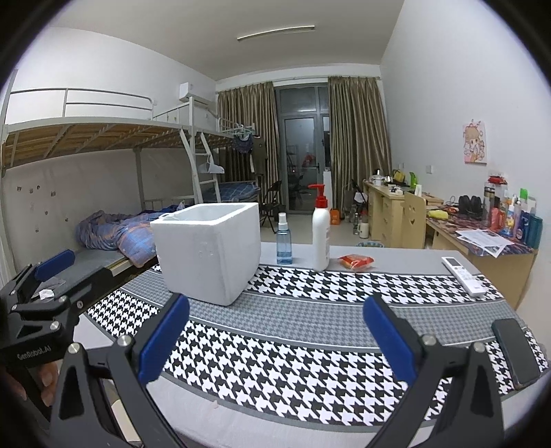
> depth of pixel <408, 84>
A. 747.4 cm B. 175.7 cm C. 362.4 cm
B
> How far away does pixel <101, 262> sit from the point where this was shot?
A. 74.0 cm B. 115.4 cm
B
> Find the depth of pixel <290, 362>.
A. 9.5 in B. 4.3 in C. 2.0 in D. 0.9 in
A
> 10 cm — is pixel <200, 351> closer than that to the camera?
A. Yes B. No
B
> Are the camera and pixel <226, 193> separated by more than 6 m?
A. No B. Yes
A
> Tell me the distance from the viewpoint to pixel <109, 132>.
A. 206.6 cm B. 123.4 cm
B
